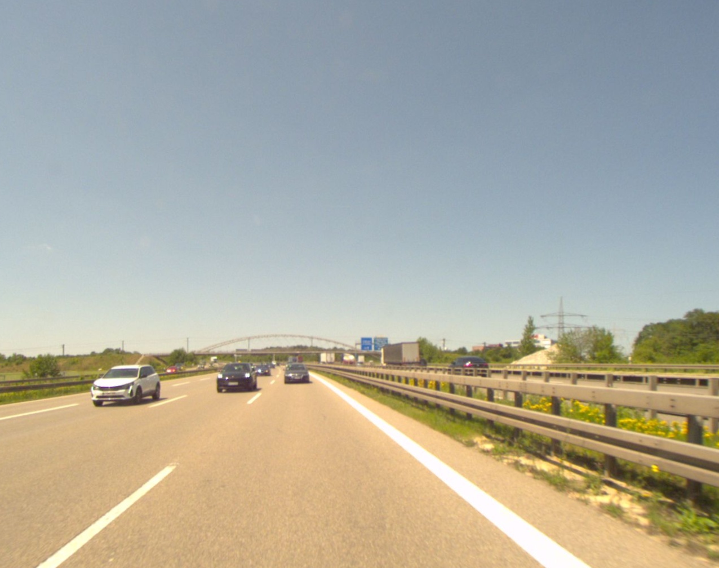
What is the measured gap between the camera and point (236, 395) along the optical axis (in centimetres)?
2466

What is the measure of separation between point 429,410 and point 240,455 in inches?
307

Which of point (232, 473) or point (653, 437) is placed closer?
point (232, 473)

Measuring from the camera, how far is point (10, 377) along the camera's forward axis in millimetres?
47555

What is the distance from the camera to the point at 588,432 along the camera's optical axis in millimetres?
10112

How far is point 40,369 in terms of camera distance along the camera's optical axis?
203 feet

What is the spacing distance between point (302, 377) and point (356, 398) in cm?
1489

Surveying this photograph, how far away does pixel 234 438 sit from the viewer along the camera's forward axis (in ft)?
35.4

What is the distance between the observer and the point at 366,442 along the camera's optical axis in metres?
9.95

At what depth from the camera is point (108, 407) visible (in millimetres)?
19392

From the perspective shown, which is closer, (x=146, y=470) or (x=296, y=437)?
(x=146, y=470)

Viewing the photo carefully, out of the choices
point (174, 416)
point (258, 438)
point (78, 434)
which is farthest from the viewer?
point (174, 416)

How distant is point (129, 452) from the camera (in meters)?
9.08

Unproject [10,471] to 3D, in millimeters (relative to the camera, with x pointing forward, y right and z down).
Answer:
(7470, -5777, 3021)

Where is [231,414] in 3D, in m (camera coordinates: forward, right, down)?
(15.86, -4.23, 4.18)

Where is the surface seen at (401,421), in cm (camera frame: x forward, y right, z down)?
(1319, 101, 358)

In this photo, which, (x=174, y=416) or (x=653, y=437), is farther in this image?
(x=174, y=416)

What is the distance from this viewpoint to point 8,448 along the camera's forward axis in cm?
976

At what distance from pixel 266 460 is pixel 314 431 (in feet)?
11.8

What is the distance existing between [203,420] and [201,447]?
4.98 meters

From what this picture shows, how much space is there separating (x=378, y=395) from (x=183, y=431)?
11.1m

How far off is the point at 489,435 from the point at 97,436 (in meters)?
8.98

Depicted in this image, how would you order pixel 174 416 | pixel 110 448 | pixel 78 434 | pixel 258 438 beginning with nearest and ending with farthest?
pixel 110 448 < pixel 258 438 < pixel 78 434 < pixel 174 416
